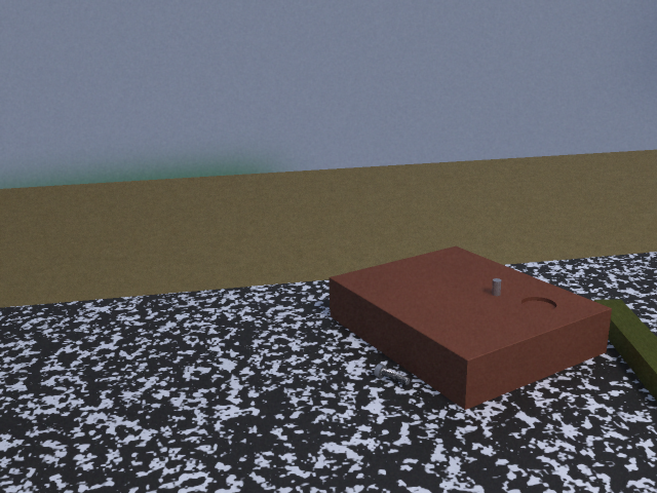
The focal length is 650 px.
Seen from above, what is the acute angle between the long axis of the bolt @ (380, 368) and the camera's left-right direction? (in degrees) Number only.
41

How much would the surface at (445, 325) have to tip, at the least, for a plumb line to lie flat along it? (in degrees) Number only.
90

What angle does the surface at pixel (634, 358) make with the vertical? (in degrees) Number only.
1

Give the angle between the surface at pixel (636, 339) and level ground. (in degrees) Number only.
1

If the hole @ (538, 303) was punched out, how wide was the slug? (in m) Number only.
0.03

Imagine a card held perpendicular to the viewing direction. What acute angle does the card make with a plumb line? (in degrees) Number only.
19

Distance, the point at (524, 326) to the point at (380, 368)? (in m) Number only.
0.12

